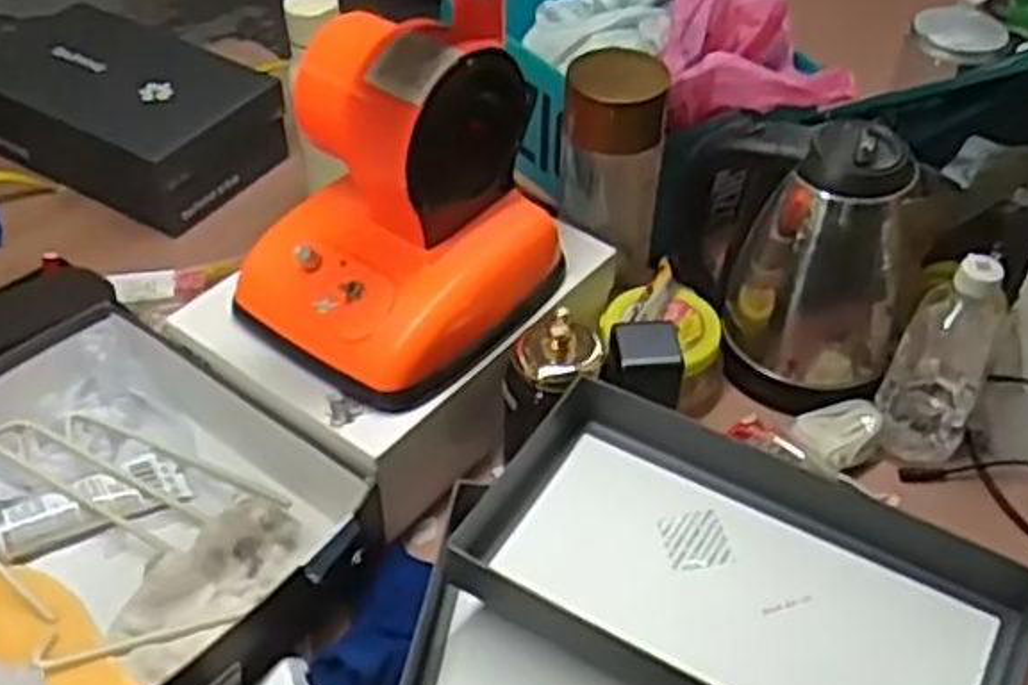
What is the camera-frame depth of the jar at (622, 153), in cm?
89.2
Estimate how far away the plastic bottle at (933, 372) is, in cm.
82.1
